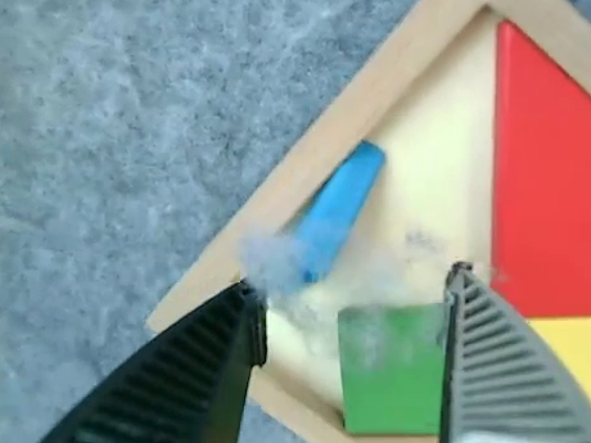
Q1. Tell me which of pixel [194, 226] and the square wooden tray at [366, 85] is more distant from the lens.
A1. pixel [194, 226]

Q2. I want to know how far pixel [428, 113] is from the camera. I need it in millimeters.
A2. about 128 millimeters

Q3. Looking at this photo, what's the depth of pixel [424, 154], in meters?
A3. about 0.132 meters

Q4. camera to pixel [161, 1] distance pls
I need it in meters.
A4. about 0.128 meters

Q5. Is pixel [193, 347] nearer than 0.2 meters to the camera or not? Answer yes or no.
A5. yes

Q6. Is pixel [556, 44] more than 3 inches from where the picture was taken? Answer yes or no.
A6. yes

